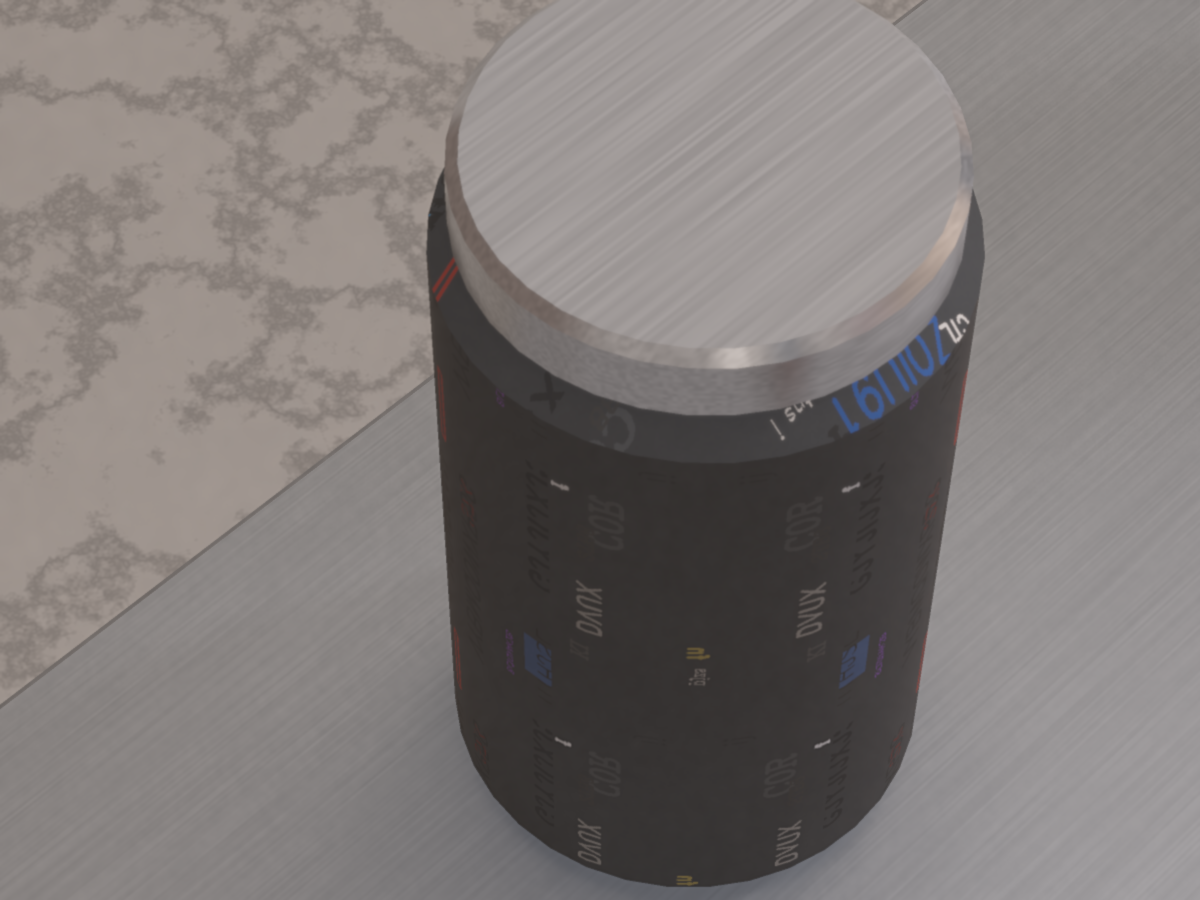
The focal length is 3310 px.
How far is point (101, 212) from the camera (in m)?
1.830
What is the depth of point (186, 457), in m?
1.733
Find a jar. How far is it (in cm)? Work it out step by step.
Location: (697, 420)
Opposite edges: (438, 443), (956, 443)
Span in pixels = 956 − 438 = 518 px
Actual span ≈ 8.1 cm
Depth = focal length × actual span / span in pixels = 3310 × 8.1 / 518 = 51.8 cm
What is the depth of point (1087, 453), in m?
0.638
